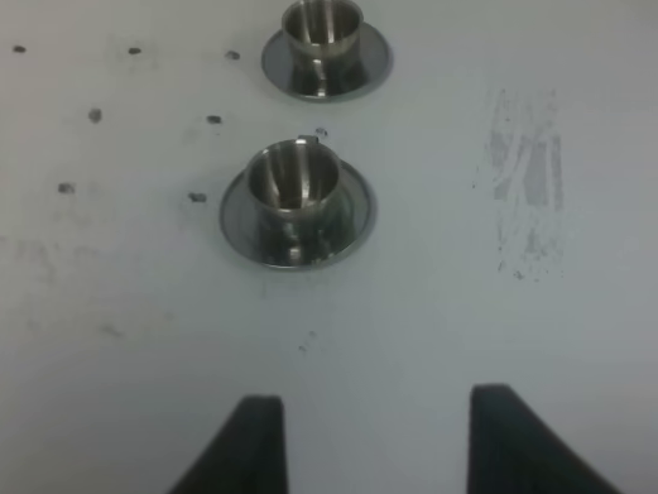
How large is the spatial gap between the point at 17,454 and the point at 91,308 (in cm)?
36.2

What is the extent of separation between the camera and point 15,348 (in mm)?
433

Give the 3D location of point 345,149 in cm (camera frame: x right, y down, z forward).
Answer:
(1.1, -6.6, 51.5)

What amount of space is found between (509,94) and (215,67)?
0.721ft

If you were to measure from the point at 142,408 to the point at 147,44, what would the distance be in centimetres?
31.6

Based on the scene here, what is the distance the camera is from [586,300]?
1.397ft

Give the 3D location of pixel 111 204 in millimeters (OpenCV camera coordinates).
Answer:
(-141, -28, 497)

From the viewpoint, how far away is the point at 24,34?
0.617 meters

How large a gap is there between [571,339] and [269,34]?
33.7 cm

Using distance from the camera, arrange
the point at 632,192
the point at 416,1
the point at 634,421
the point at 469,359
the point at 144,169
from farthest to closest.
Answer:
the point at 416,1, the point at 144,169, the point at 632,192, the point at 469,359, the point at 634,421

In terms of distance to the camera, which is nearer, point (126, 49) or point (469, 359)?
point (469, 359)

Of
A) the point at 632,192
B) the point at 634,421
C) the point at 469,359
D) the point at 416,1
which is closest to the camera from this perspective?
the point at 634,421

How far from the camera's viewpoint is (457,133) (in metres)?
0.516

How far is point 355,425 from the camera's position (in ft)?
1.274

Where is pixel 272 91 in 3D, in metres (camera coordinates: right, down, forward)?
(-0.042, -0.114, 0.556)

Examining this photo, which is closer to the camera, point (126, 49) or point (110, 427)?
point (110, 427)

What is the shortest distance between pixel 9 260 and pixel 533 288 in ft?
1.036

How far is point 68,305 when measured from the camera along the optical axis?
1.475 feet

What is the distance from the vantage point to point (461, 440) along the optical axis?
378 millimetres

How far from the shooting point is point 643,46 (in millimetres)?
559

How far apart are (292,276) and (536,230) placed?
0.150m

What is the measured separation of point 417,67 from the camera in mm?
563

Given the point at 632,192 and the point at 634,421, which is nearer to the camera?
the point at 634,421
